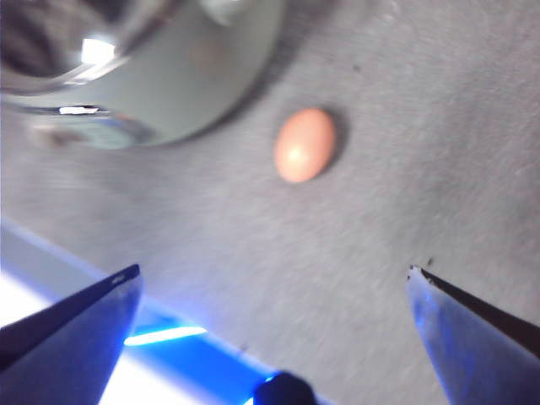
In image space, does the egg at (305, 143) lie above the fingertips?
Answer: yes
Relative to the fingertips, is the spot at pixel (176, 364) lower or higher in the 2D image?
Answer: lower
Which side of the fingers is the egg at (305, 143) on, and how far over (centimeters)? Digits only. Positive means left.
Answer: -2.2
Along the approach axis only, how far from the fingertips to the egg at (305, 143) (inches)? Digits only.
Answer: 6.7
